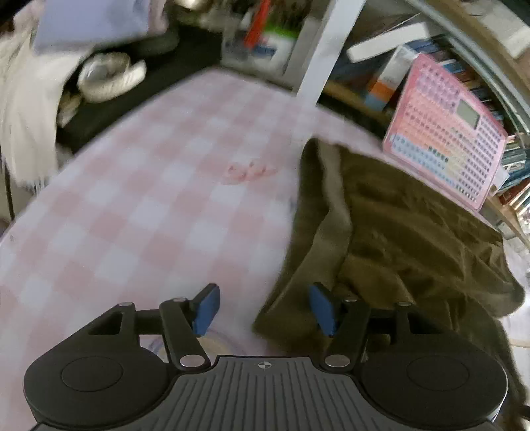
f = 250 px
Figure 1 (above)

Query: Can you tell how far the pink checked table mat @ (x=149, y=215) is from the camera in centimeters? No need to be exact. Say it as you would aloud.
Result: Nineteen centimetres.
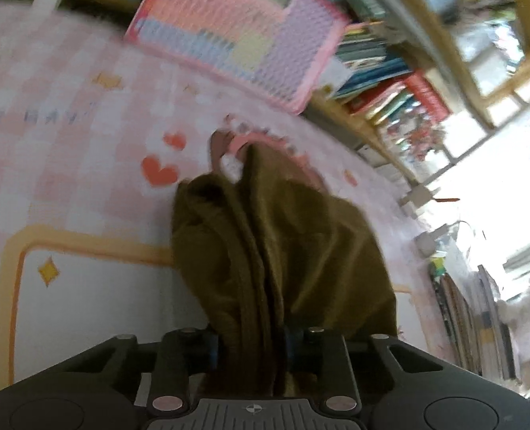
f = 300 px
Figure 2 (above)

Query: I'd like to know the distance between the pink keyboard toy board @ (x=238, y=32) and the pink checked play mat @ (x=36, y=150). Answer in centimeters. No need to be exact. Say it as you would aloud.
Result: Thirty-three centimetres.
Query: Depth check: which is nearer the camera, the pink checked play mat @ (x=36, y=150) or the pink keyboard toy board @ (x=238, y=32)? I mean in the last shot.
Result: The pink checked play mat.
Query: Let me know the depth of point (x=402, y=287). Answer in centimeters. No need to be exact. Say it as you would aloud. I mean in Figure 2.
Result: Forty-two centimetres.
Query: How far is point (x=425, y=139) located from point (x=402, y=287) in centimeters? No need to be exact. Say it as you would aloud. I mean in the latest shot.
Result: Forty-four centimetres.
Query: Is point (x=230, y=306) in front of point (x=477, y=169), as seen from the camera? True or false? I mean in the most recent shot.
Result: True.
